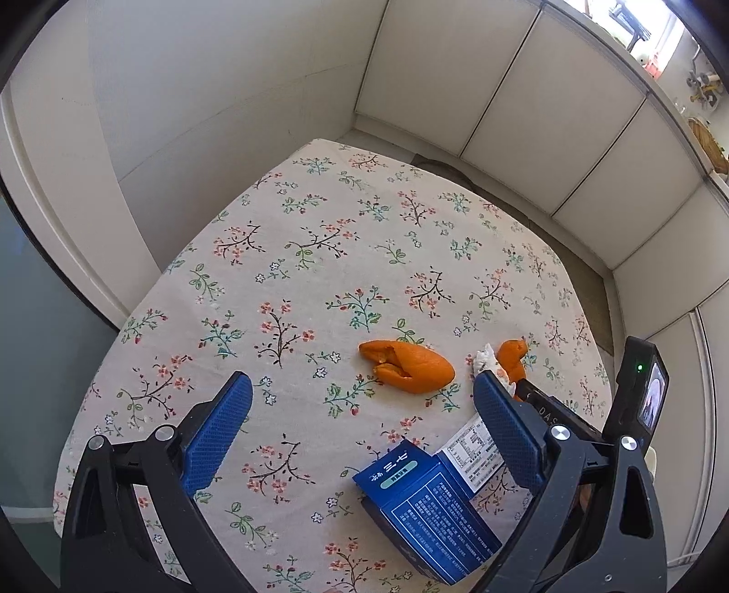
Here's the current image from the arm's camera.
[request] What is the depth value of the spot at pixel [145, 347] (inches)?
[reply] ~7.5 inches
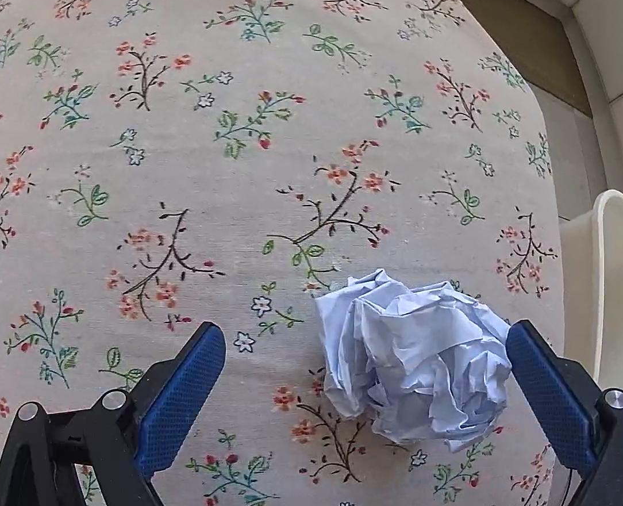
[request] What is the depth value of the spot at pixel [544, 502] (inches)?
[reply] ~6.1 inches
